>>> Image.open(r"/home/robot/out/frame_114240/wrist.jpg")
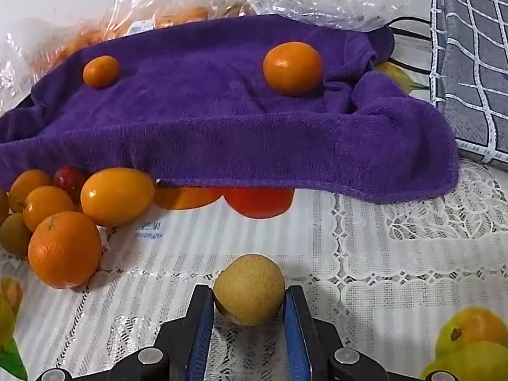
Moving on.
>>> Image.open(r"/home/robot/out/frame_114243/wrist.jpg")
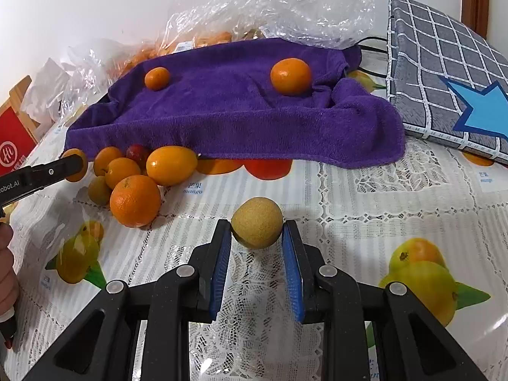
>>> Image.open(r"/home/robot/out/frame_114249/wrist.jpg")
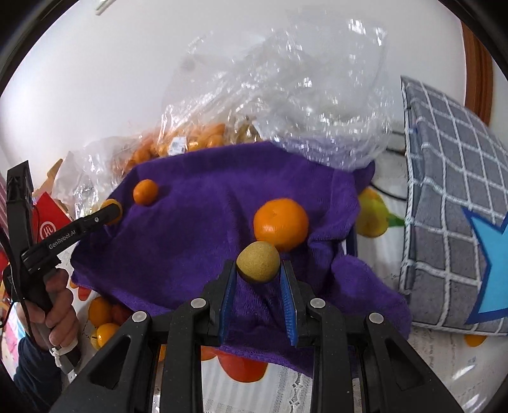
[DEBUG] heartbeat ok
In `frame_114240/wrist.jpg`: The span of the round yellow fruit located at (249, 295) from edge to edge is 1 in.
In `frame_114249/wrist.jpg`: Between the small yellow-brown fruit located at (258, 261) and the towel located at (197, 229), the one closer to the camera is the small yellow-brown fruit.
